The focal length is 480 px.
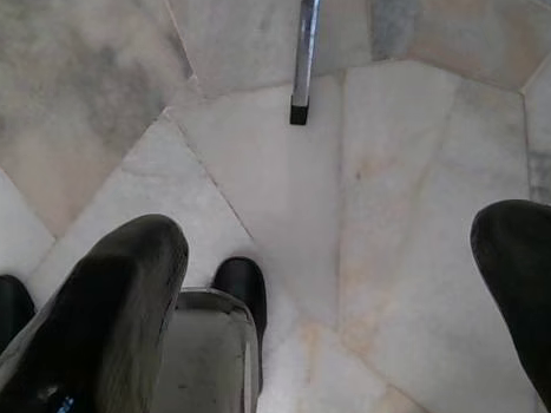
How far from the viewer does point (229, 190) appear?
0.638 metres

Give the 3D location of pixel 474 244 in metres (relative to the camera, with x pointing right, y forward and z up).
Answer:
(0.043, 0.104, -0.008)

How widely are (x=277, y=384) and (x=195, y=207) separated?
0.262m

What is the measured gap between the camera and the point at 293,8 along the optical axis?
0.640 metres

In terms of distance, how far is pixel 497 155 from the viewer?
0.639 m

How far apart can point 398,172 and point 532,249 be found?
0.568 metres

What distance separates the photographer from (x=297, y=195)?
63.7 cm

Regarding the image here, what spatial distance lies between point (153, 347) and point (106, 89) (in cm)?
62.9

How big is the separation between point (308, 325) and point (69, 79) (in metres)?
0.467

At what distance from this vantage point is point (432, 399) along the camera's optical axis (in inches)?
24.80

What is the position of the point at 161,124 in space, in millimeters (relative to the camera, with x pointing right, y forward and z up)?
(-155, 641, 111)

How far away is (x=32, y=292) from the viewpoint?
2.094 feet

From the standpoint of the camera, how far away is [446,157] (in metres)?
0.638

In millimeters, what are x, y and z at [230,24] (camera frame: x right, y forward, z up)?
(-61, 641, 245)

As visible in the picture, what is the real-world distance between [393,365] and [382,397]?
0.045 m

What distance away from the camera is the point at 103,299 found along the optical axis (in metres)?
0.064

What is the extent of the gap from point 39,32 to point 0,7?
2.65 inches

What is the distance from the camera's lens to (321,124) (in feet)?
2.095
